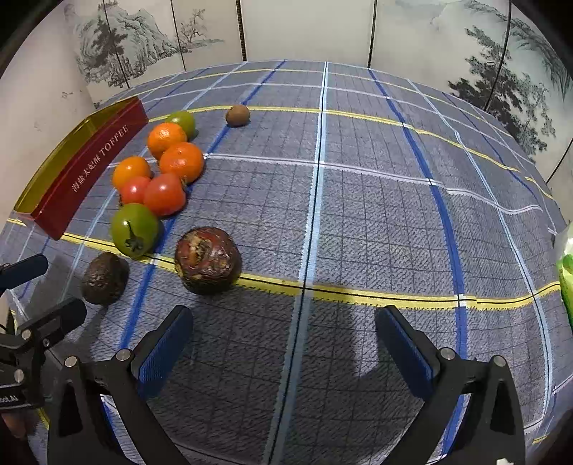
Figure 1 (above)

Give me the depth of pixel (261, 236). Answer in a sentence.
I'd estimate 142 millimeters.
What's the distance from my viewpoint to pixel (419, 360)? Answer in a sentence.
I'd estimate 61 millimeters.
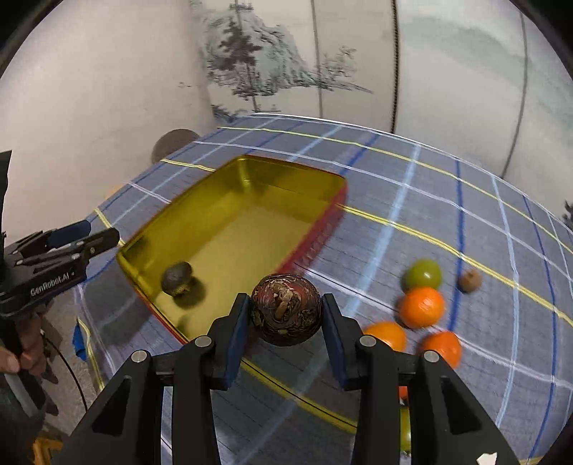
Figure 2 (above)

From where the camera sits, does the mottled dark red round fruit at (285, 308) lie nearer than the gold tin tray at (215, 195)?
yes
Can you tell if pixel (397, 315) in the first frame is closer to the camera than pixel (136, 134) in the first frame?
yes
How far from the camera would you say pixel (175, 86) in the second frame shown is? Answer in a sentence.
It's about 1239 millimeters away.
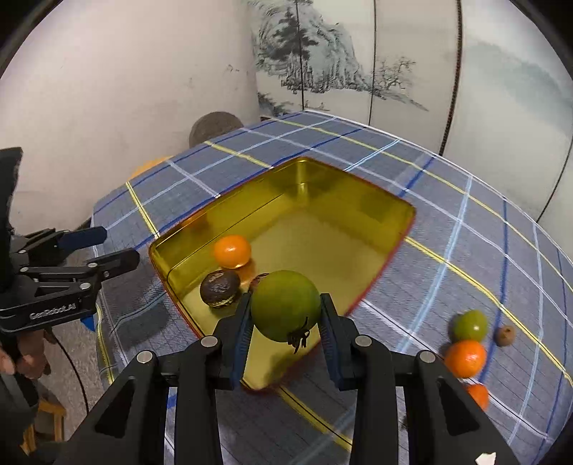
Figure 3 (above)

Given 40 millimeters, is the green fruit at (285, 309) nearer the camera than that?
no
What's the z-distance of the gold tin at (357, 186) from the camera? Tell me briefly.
Looks like 257 millimeters.
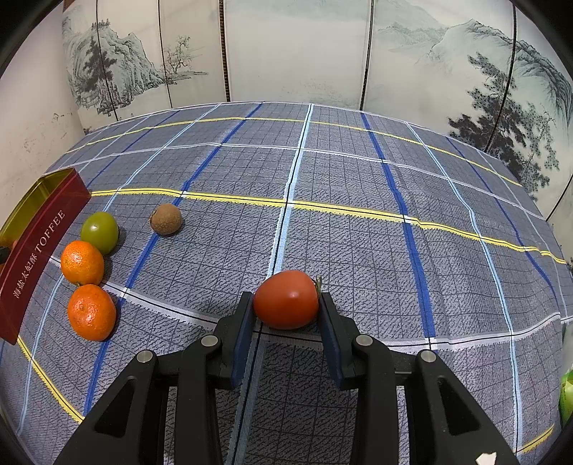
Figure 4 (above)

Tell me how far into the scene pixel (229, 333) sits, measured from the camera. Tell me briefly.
Estimated at 82 millimeters.
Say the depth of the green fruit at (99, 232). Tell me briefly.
Roughly 131 millimeters from the viewpoint.
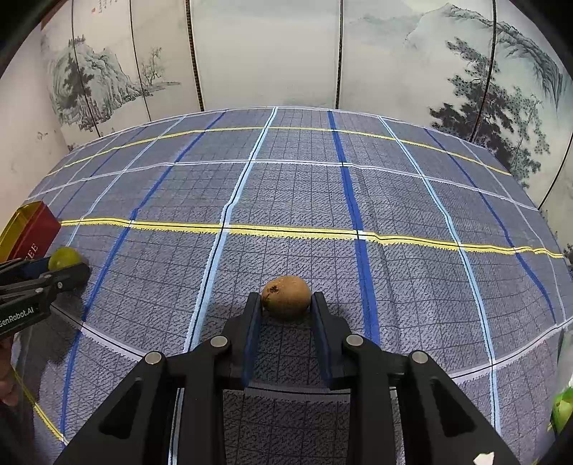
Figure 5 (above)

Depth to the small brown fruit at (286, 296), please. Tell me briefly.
Close to 110 millimeters.
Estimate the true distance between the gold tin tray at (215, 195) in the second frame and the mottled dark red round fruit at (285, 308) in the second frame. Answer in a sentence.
It's about 250 millimeters.
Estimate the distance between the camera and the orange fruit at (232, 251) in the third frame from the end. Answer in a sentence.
It's roughly 209 millimeters from the lens.
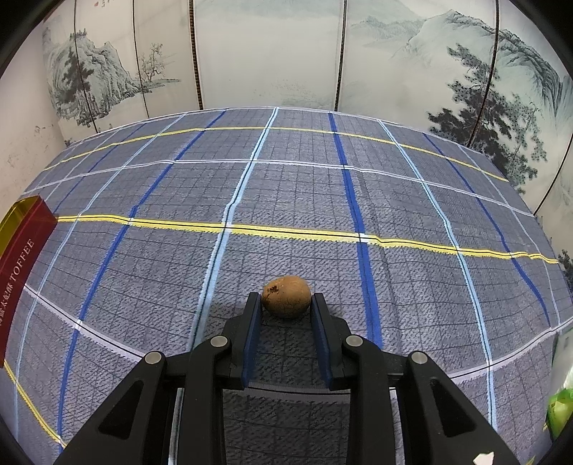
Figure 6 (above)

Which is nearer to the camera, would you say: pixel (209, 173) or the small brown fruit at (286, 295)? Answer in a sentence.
The small brown fruit at (286, 295) is the nearer one.
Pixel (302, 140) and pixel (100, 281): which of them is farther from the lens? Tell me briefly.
Probably pixel (302, 140).
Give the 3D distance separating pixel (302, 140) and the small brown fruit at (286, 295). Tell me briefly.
Just about 235 millimeters.
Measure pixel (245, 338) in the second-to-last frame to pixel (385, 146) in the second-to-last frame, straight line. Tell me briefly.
Looks like 303 millimeters.
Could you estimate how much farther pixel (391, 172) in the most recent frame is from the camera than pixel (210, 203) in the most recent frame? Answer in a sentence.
The gap is 43 millimeters.
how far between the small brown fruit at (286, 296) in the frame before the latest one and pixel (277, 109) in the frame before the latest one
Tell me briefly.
392 millimeters
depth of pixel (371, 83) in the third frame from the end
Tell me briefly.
About 559 millimeters.
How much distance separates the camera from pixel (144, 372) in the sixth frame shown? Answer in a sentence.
It's 54 millimeters away.
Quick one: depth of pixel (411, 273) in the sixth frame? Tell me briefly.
142 millimeters.
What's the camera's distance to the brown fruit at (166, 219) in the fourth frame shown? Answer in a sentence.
The camera is 150 millimeters from the brown fruit at (166, 219) in the fourth frame shown.
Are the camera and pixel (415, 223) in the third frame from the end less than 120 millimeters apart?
no
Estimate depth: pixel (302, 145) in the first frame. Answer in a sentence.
The depth is 194 millimeters.
